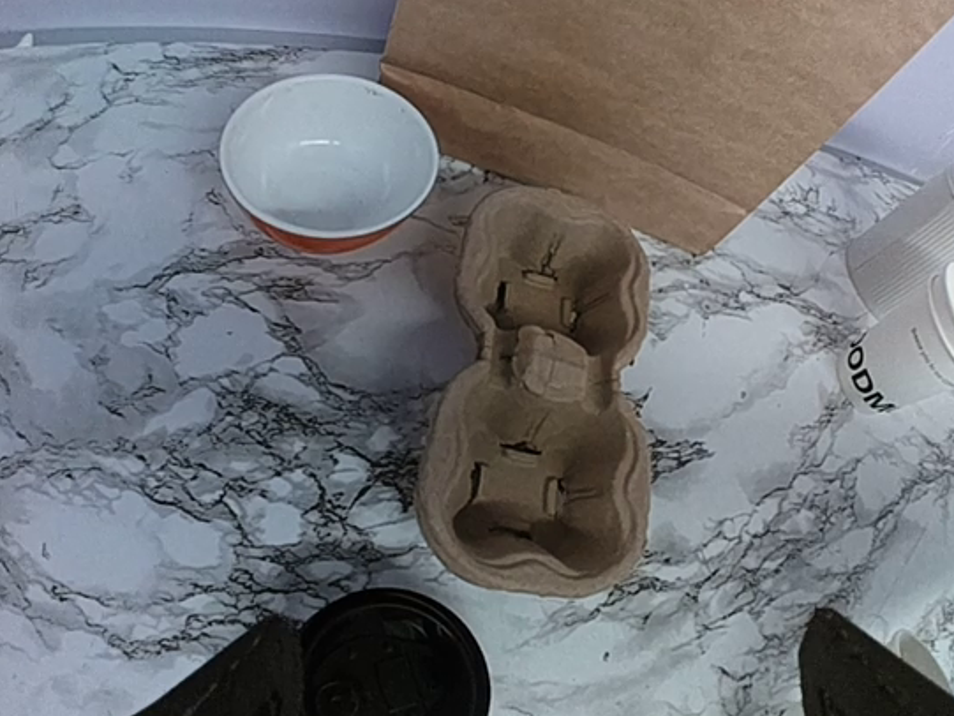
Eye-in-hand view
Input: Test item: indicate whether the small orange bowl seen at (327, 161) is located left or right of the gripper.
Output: Hmm, left.
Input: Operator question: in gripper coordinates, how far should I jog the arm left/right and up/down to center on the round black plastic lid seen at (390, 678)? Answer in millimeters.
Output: The sideways and vertical offset from the gripper's axis to the round black plastic lid seen at (390, 678) is 67 mm to the left and 137 mm down.
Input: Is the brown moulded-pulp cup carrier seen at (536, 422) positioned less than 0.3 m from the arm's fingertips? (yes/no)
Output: Yes
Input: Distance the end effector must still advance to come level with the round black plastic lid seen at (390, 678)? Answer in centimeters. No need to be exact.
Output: 8 cm more.
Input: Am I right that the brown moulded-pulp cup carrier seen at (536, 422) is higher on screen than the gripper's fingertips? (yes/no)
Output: Yes.
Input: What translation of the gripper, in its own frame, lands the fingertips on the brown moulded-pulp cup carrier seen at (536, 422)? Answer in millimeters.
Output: Go 5 mm to the left, 69 mm down and 186 mm forward.
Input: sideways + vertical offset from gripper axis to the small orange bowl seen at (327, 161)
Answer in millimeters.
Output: In the gripper frame, pointing the fingers straight at the small orange bowl seen at (327, 161) calls for a shift of 128 mm to the left and 51 mm up.
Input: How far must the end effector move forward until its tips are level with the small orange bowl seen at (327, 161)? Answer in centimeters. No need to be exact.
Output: About 27 cm, forward only.
